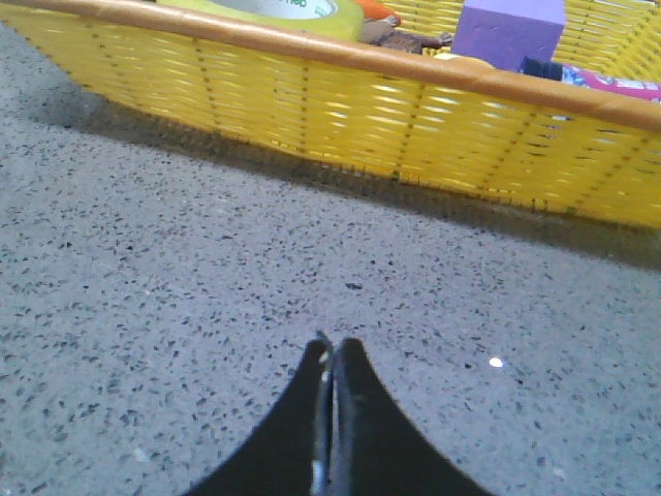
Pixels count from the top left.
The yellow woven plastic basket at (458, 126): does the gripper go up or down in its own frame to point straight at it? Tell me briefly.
You'd move up.
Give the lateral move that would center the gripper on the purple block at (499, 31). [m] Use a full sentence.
With respect to the gripper tips, the lateral displacement of the purple block at (499, 31) is 0.105m right.
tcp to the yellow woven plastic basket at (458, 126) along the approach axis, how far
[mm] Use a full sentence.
Moving straight along its axis, the tool tip reaches the level of the yellow woven plastic basket at (458, 126) after 111mm.
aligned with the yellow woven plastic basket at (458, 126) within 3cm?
no
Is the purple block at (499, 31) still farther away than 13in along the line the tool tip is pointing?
no
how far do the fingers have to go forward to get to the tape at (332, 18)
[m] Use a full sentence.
The axial distance from the jaws to the tape at (332, 18) is 0.198m.
